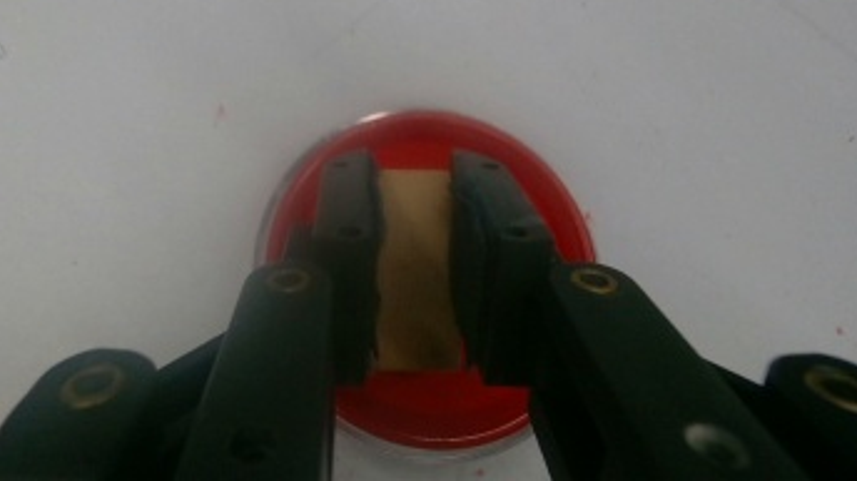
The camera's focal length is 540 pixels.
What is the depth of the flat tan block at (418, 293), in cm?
9.7
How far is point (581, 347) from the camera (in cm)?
6.2
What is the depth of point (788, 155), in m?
0.16
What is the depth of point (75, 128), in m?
0.14
